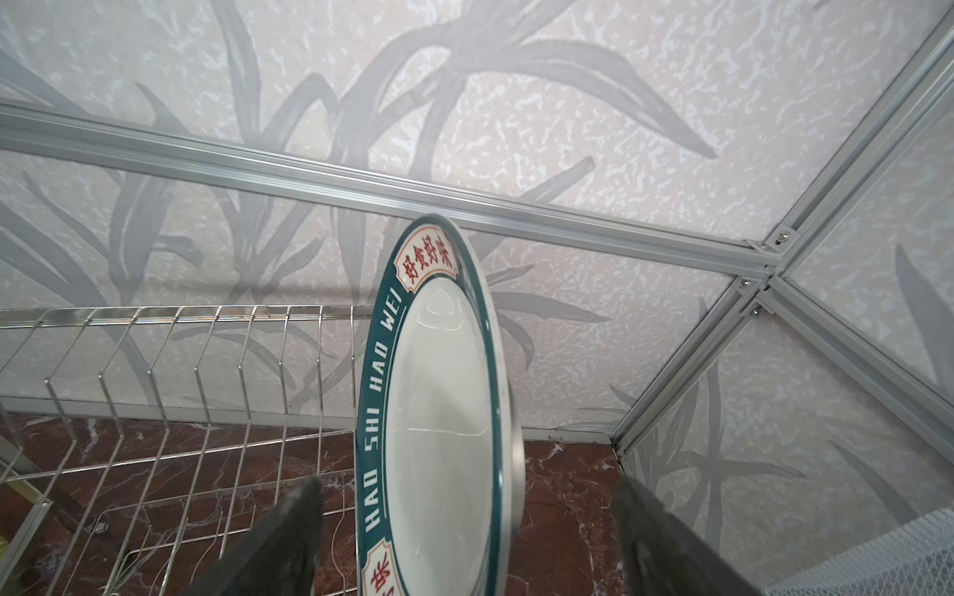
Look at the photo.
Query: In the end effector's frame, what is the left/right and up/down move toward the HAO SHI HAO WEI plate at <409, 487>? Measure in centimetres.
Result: 3.0 centimetres left, then 8.8 centimetres down
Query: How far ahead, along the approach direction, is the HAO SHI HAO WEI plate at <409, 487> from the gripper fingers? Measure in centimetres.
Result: 6.5 centimetres
